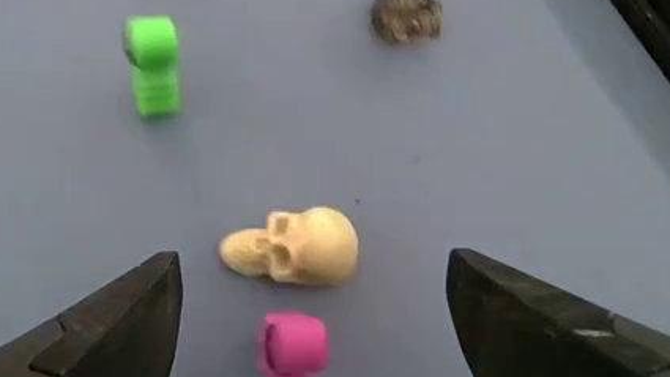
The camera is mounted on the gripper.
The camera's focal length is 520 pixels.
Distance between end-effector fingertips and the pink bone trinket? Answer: ~0.012m.
